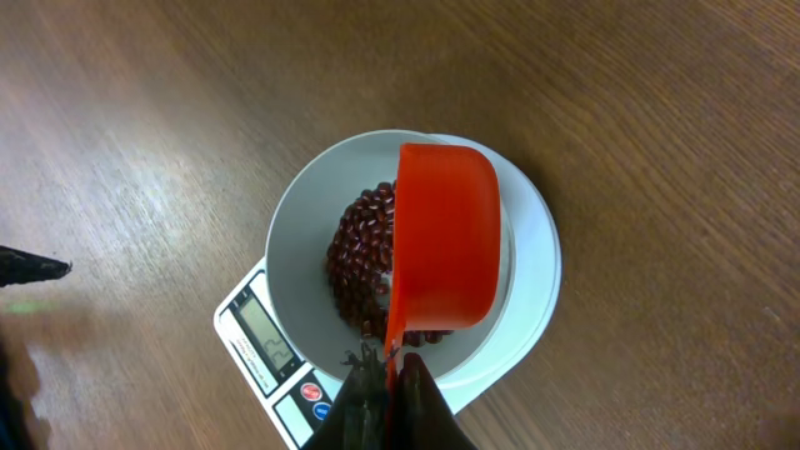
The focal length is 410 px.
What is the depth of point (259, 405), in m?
0.286
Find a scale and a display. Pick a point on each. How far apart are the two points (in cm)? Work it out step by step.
Scale: pixel (295, 391), depth ≈ 26.0 cm
Display: pixel (263, 326), depth ≈ 27.3 cm
Gap across the image ≈ 4.6 cm
Depth gap = 27.3 − 26.0 = 1.3 cm
Straight-line distance = √(gap across the image² + depth gap²) = √(4.6² + 1.3²) = 4.8 cm
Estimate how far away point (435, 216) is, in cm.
10.6
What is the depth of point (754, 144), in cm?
22.7
